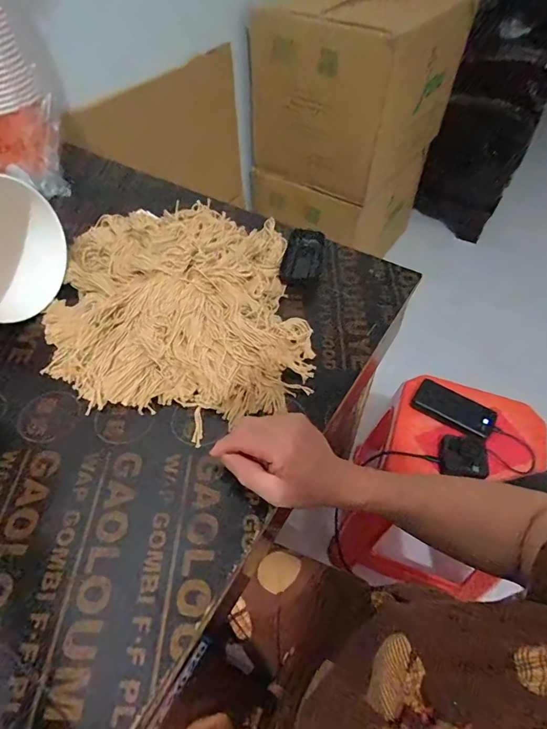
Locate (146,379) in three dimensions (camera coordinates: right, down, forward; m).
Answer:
(-0.143, 0.017, 0.456)

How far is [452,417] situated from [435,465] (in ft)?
0.384

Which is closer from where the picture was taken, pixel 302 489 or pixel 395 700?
pixel 395 700

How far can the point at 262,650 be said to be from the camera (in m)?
0.517

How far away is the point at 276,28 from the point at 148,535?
4.220 ft

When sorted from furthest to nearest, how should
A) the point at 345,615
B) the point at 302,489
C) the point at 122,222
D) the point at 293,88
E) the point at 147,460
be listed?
the point at 293,88
the point at 122,222
the point at 345,615
the point at 147,460
the point at 302,489

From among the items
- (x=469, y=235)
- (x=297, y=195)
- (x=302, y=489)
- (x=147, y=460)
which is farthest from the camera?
(x=469, y=235)

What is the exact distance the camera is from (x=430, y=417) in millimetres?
836

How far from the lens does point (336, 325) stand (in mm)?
527

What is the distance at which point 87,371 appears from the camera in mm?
459

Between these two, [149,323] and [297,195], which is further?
[297,195]

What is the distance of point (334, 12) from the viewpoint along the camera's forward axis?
3.700ft

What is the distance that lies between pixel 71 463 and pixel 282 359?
246 mm

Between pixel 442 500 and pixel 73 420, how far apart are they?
0.392m

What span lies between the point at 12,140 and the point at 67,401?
46.2 centimetres

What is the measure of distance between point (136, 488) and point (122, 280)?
28.1 centimetres

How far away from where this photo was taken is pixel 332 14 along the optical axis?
1.132 metres

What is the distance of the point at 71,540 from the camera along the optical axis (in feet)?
1.187

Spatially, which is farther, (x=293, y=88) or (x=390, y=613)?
(x=293, y=88)

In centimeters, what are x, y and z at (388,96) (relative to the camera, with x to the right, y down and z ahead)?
(37.0, -86.5, 130.6)

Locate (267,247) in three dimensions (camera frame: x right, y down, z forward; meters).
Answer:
(-0.008, -0.163, 0.566)

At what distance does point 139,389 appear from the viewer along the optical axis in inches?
17.80

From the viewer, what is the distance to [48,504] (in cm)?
38.1
